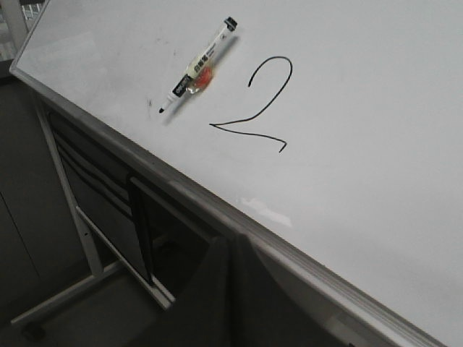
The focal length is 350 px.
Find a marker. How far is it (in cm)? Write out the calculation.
Location: (197, 65)
Endpoints: (159, 112), (233, 20)
Apparent size = √((233 - 159)² + (112 - 20)²) = 118 px
Actual size ≈ 13.9 cm
Depth = focal length · actual size / apparent size = 350 · 13.9 / 118 = 41.2 cm
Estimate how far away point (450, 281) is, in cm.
23.2
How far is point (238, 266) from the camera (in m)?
0.091
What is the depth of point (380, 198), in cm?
27.2
